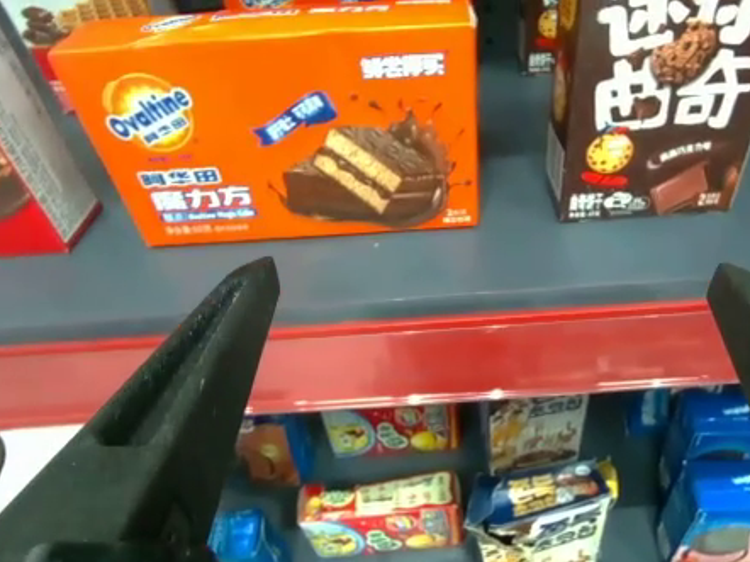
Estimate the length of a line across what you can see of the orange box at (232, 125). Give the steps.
Physical size: about 16.8 cm
Edge pixels: (88, 135), (476, 109)
Apparent size = sqrt((476 - 88)^2 + (135 - 109)^2) = 389 px
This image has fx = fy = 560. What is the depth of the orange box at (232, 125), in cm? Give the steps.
Depth = focal length * physical size / apparent size = 560 * 16.8 / 389 = 24.2 cm
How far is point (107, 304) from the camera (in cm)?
25.4
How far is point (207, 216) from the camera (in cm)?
27.1
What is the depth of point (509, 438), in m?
0.559
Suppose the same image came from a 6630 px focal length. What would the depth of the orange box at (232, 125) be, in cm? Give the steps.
Depth = focal length * physical size / apparent size = 6630 * 16.8 / 389 = 286.3 cm
